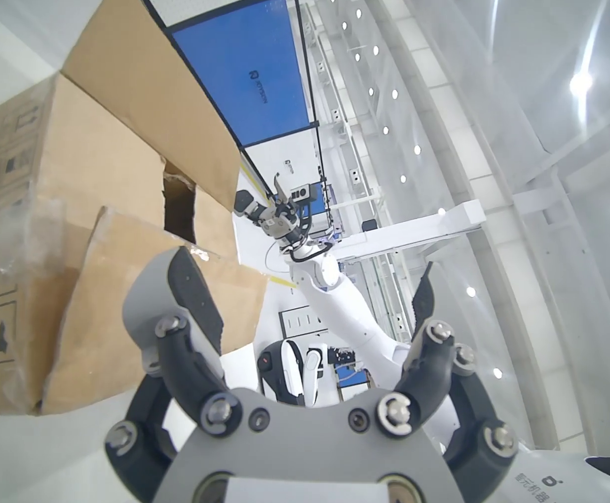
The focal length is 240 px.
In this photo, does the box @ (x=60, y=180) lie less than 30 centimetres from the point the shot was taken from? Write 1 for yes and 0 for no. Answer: 1
